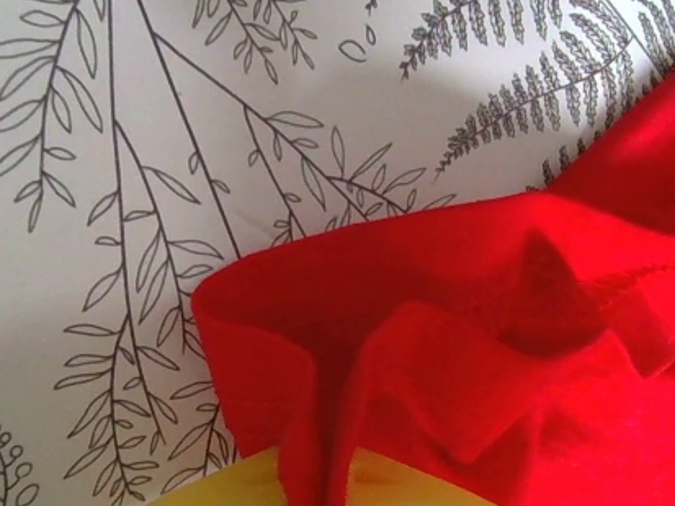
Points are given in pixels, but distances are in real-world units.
Q: Can you measure point (226, 123) to point (440, 286)? No need to be exact. Tell me briefly.
A: Going straight from point (226, 123) to point (440, 286) covers 2 inches.
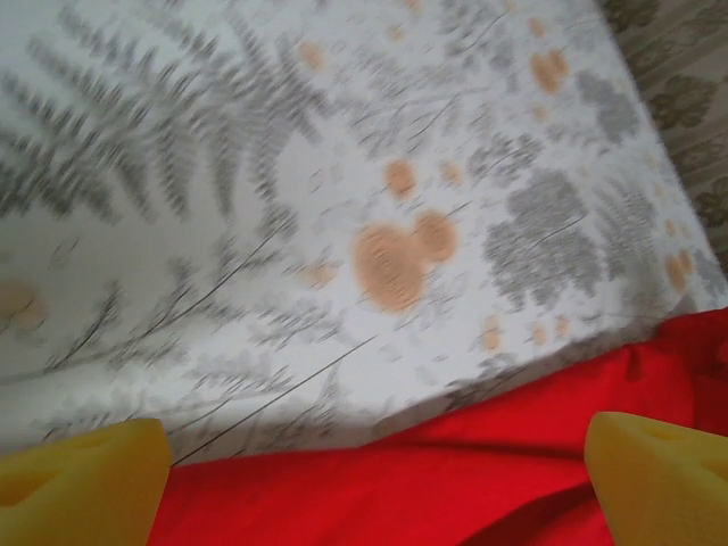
Q: Can you measure point (585, 470) to point (306, 17)? No need to be exact. Tell me briefly.
A: Going straight from point (585, 470) to point (306, 17) covers 11 inches.
